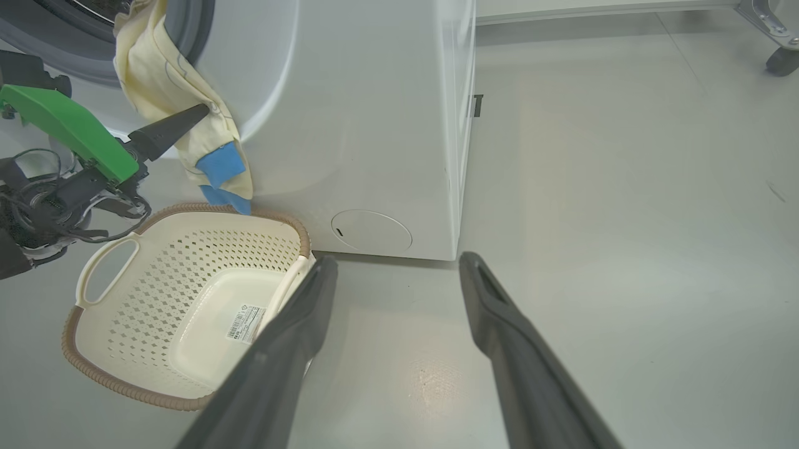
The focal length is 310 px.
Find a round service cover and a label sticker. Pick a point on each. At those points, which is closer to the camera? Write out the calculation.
Round service cover: pixel (372, 231), depth ≈ 39.7 cm
Label sticker: pixel (246, 322), depth ≈ 45.5 cm
Depths: 39.7 < 45.5
Closer: round service cover
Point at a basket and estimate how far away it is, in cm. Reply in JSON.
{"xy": [112, 380], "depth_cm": 29.2}
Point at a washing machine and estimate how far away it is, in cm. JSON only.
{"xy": [362, 125], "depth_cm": 25.7}
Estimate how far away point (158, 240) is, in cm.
43.8
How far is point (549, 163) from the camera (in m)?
0.532
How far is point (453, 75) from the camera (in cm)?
25.1
